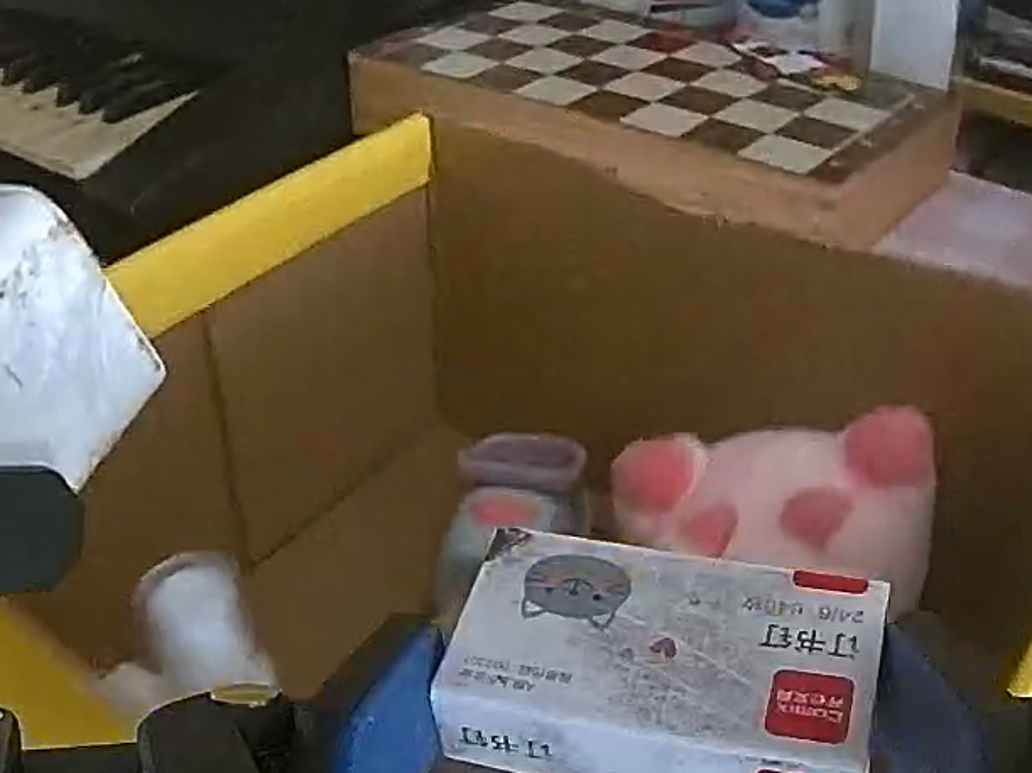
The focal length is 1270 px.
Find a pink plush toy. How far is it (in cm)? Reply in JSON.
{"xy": [818, 500], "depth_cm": 29.4}
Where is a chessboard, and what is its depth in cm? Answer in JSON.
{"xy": [705, 118], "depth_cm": 55.6}
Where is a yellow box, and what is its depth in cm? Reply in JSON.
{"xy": [424, 294], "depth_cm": 39.8}
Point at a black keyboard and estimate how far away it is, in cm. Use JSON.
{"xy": [124, 43], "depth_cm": 70.2}
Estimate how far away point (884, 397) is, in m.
0.319
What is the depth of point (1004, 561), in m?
0.317
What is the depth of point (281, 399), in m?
0.352
